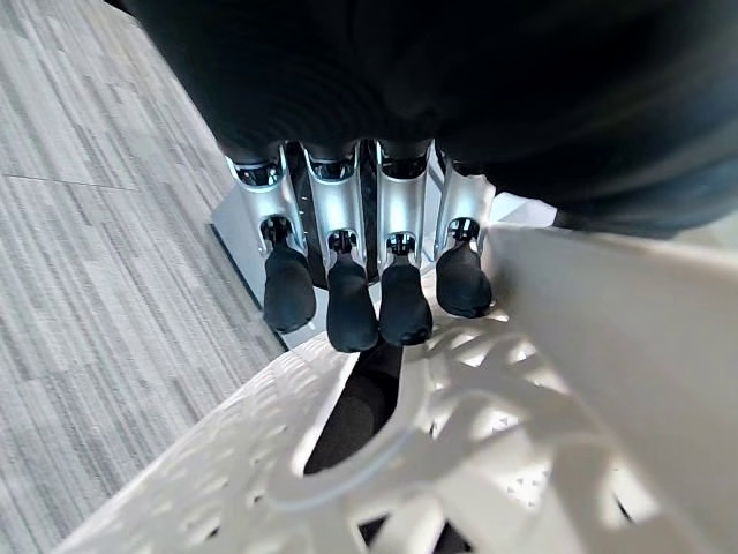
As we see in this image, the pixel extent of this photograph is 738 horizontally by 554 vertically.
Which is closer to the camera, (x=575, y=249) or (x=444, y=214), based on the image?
(x=575, y=249)

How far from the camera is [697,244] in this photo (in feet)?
0.241

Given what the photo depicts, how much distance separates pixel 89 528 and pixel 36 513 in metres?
0.616

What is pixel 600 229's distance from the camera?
7.9 centimetres

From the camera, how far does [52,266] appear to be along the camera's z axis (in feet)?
2.296

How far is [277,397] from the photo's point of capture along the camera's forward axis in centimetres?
13.7

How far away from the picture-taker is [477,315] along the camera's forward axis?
10.6 centimetres

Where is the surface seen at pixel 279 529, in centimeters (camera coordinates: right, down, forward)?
(-1.9, 4.5, 7.0)

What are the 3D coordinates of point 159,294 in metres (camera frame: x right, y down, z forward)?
(-0.505, -0.008, 0.838)

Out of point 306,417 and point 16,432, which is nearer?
point 306,417

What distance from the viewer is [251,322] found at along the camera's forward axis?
1.004 metres

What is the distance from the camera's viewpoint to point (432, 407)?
0.270 ft

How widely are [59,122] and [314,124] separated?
1157 millimetres

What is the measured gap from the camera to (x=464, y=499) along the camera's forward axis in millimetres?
62

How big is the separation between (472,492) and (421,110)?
6.3cm

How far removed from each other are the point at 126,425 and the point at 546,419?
80.1cm

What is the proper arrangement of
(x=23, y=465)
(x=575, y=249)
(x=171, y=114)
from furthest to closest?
(x=171, y=114) → (x=23, y=465) → (x=575, y=249)

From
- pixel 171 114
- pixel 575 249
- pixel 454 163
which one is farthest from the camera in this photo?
pixel 171 114

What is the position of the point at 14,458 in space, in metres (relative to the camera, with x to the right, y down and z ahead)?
(-0.540, 0.238, 0.528)

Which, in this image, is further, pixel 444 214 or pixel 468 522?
pixel 444 214

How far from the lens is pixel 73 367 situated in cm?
64.5

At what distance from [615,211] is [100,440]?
0.809m

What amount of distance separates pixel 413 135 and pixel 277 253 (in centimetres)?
7.4
